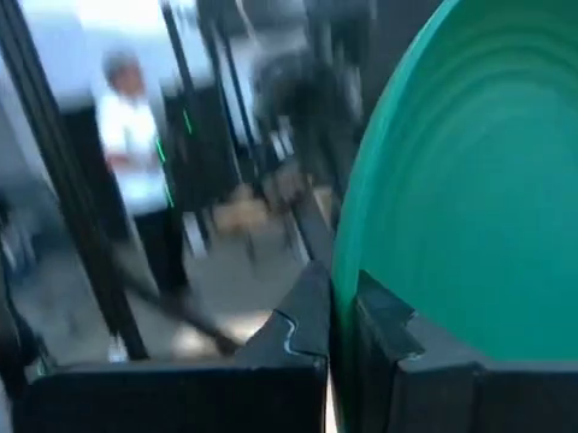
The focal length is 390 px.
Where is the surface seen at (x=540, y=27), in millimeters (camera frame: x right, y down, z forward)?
(92, -69, 136)

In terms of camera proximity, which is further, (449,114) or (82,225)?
(82,225)

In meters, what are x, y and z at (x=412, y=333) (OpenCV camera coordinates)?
(0.021, 0.020, 0.066)

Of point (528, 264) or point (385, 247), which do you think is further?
point (528, 264)

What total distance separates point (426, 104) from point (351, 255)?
63 mm

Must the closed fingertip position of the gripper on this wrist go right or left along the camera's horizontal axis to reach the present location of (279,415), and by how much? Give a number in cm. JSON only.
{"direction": "left", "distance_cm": 1.7}

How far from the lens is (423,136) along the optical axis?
125 mm

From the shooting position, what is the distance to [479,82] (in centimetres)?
13.3

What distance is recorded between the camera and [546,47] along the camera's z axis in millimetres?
141

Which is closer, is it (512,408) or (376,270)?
(512,408)

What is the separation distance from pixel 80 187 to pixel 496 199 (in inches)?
23.37

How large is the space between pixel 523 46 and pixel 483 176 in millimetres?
50

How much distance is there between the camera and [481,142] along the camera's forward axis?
136mm

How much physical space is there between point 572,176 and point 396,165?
0.089m

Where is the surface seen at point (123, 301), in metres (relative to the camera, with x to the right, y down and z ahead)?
(-0.268, 0.138, 0.650)

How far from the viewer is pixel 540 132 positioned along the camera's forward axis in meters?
0.146

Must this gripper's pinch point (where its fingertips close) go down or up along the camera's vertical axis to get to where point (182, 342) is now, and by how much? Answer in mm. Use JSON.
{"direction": "down", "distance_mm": 201}

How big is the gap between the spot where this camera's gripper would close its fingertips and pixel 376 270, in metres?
0.015

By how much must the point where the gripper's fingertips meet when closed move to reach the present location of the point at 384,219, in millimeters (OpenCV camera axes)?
(13, -17, 12)

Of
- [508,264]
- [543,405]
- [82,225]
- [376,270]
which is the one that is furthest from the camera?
[82,225]

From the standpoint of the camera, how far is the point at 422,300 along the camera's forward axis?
130 mm

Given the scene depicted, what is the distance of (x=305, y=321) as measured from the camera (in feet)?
0.233

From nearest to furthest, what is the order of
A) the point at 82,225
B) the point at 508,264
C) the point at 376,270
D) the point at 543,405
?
the point at 543,405, the point at 376,270, the point at 508,264, the point at 82,225

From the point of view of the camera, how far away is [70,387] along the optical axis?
0.036m

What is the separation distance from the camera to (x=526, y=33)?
0.135m

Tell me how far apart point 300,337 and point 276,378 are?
3.0 cm

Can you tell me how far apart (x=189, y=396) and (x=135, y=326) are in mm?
694
